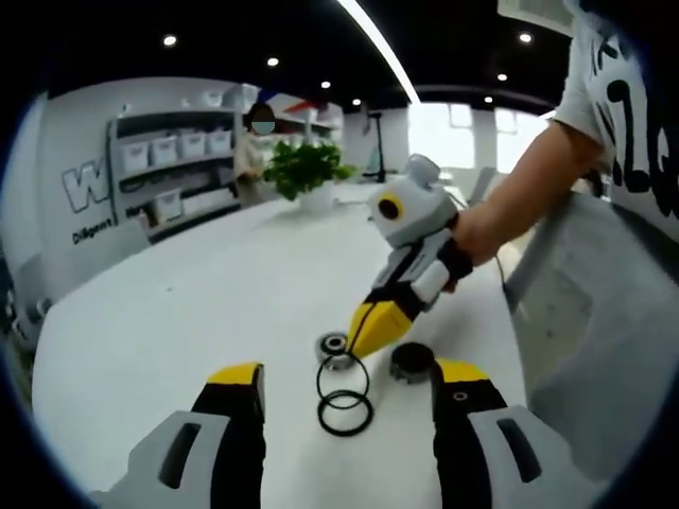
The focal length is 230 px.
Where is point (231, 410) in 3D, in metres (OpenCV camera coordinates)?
(-0.042, 0.055, 0.061)

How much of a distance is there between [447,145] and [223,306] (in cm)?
503.5

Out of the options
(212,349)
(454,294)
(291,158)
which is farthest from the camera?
(291,158)

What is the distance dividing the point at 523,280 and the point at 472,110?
17.032 ft

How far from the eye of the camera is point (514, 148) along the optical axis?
3352 millimetres

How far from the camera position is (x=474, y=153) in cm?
381.0

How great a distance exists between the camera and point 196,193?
7.065 ft

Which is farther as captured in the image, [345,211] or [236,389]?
[345,211]

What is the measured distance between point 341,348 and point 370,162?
2172mm

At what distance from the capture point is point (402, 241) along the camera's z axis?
23.4 centimetres

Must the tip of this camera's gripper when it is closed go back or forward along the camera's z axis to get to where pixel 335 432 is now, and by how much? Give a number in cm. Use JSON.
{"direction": "forward", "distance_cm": 2.5}

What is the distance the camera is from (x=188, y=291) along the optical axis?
0.364 m

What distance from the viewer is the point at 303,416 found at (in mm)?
157

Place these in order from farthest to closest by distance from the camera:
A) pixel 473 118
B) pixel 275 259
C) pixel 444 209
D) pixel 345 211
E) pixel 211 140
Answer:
pixel 473 118 → pixel 211 140 → pixel 345 211 → pixel 275 259 → pixel 444 209

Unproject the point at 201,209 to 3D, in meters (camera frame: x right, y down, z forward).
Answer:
(-1.562, -0.554, 2.040)

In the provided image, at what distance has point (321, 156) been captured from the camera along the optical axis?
779 mm

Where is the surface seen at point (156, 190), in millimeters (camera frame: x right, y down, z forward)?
(-2032, -756, 1706)

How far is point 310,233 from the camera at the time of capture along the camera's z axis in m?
0.633

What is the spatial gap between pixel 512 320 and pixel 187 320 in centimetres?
47.8

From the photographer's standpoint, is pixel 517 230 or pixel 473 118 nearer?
pixel 517 230

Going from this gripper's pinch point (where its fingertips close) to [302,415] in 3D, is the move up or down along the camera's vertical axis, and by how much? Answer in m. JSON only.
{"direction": "down", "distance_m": 0.074}

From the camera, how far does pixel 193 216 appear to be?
192.3cm

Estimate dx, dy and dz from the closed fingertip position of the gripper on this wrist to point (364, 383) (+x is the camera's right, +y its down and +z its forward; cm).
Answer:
(1.4, 5.6, 7.3)

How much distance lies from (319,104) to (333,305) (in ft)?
15.027

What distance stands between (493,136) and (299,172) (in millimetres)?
4864

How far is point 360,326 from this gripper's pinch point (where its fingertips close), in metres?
0.058

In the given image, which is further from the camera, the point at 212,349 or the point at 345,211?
the point at 345,211
